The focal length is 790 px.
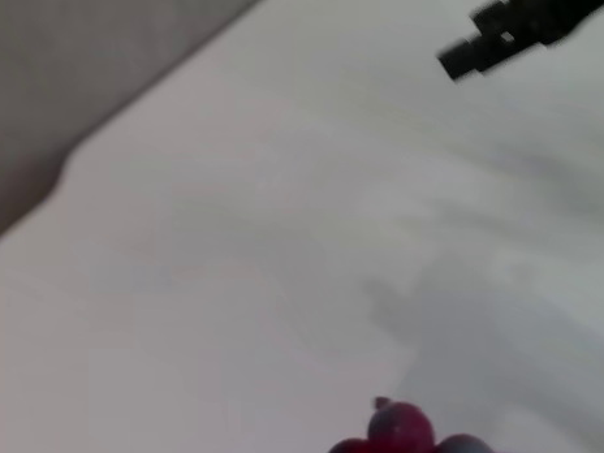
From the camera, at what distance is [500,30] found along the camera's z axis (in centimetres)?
40.0

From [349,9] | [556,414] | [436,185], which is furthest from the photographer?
[349,9]

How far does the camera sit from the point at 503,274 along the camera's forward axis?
498mm

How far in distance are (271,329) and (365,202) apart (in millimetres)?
120

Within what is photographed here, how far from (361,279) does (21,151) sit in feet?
0.872

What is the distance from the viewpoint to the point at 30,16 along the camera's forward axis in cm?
54.3

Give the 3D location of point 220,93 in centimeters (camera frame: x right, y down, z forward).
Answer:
(-6.6, -10.9, 65.5)

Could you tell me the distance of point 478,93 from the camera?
61.6cm

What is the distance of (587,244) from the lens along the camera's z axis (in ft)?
1.659

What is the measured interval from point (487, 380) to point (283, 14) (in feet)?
1.332

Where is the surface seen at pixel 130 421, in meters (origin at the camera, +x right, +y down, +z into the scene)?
(-0.099, 0.113, 0.463)

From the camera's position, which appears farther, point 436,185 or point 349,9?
point 349,9

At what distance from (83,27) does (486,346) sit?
36.0 centimetres

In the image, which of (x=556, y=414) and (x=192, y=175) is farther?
(x=192, y=175)

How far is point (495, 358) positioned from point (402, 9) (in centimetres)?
36.2

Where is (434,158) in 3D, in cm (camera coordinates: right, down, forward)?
(9.6, -5.0, 57.6)

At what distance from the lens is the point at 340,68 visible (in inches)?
25.86

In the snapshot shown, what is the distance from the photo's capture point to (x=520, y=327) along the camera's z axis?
18.50 inches

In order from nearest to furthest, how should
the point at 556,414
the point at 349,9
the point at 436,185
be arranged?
the point at 556,414, the point at 436,185, the point at 349,9

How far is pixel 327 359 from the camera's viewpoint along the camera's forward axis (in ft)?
1.550

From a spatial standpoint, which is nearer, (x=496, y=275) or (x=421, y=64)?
(x=496, y=275)

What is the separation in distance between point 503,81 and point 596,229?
162mm

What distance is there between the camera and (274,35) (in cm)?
69.9
